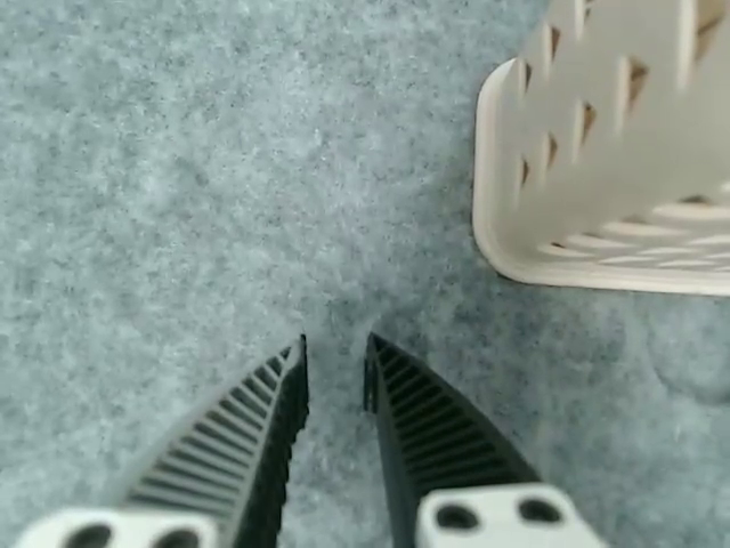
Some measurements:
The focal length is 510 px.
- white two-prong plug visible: False
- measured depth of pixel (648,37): 7 centimeters
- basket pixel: (605,150)
